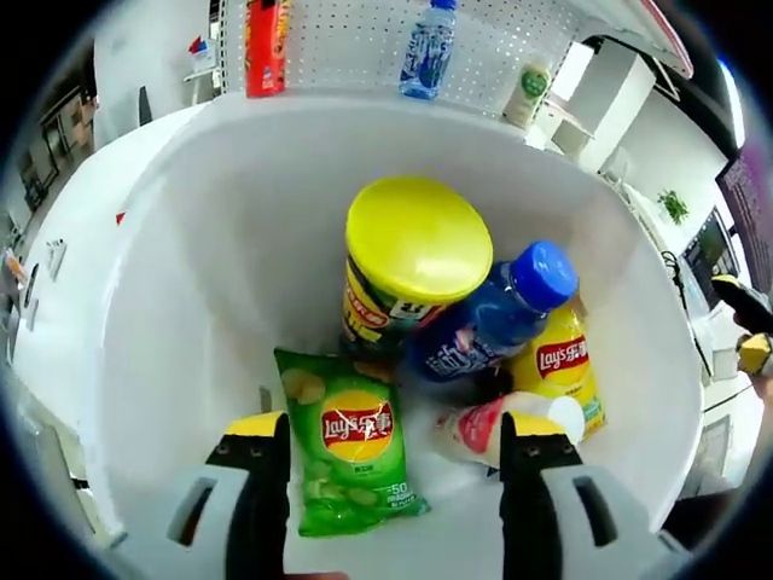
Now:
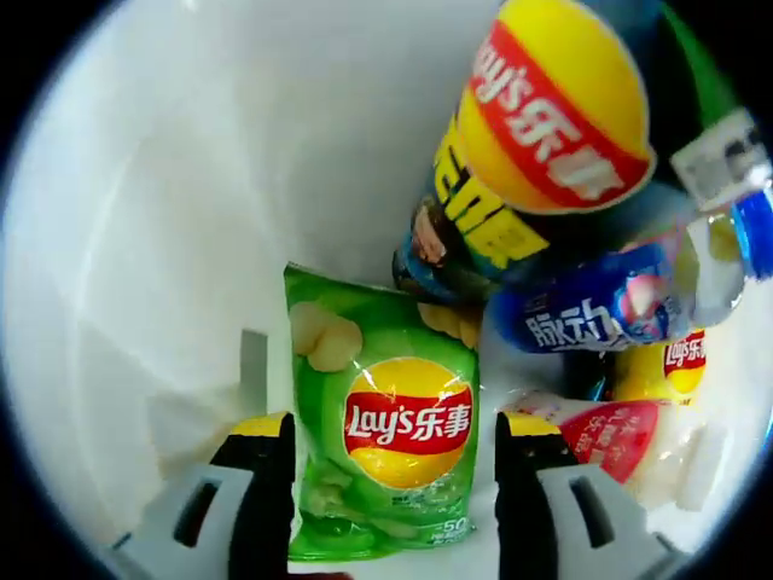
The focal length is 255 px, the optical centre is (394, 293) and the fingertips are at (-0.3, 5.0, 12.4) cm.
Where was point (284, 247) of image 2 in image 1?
[272, 339]
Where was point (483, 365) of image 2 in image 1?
[409, 395]
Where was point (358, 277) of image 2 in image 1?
[317, 351]
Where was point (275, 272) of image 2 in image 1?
[269, 353]
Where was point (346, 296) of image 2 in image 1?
[312, 362]
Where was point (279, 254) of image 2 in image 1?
[270, 342]
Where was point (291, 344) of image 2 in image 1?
[285, 393]
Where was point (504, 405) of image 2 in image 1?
[432, 418]
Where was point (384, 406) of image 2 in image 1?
[341, 417]
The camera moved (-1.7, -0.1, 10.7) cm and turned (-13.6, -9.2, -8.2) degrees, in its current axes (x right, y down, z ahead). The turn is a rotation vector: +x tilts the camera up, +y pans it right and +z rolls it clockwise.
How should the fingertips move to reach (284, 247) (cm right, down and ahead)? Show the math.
Match in image 1: (272, 339)
Lens distortion: too large to triangulate
Depth ≈ 14.3 cm
Right of the camera ≈ -6.7 cm
Down from the camera ≈ -2.8 cm
From the fingertips = (right, down, depth) − fingertips = (-6.7, -2.8, 14.3) − (-0.3, 5.0, 12.4) = (-6.4, -7.8, 1.9) cm
Between the fingers? no
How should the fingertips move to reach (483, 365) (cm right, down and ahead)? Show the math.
Match in image 1: (409, 395)
Lens distortion: too large to triangulate
Depth ≈ 18.0 cm
Right of the camera ≈ 6.8 cm
Down from the camera ≈ 5.5 cm
From the fingertips = (right, down, depth) − fingertips = (6.8, 5.5, 18.0) − (-0.3, 5.0, 12.4) = (7.1, 0.5, 5.6) cm
Between the fingers? no
